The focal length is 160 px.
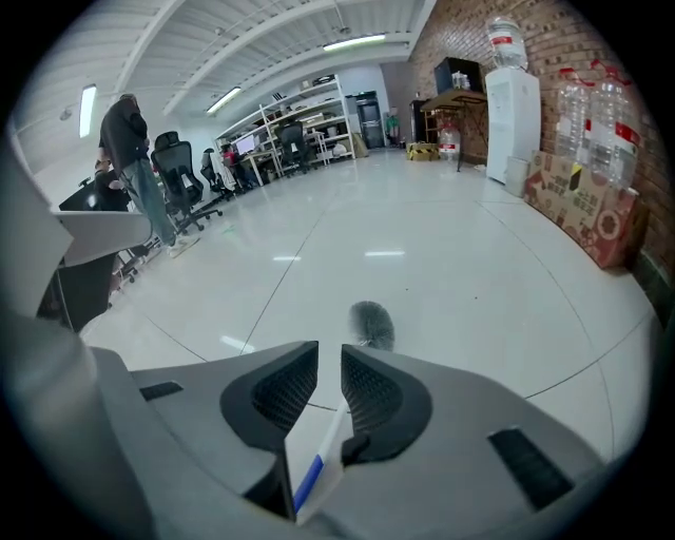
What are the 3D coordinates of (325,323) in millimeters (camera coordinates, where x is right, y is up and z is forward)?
(-15, -123, 320)

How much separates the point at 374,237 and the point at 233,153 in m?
3.854

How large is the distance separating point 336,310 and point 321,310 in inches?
1.43

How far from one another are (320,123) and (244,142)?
1.943m

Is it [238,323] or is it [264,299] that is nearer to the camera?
[238,323]

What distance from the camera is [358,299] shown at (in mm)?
352

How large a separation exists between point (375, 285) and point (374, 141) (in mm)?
6873

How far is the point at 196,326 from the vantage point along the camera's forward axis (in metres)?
0.375

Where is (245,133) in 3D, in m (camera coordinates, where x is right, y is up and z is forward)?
(-2.805, 4.220, 3.877)

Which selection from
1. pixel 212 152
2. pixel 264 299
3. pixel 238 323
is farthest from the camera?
pixel 212 152

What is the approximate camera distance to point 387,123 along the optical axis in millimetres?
4688

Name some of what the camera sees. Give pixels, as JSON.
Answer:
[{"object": "handle", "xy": [317, 465]}]

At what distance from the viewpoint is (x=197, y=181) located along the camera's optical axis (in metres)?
1.368

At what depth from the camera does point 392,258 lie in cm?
43.2

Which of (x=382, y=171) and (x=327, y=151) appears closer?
(x=382, y=171)

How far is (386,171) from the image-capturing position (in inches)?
58.63

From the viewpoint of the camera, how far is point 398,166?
65.83 inches

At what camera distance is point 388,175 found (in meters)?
1.301
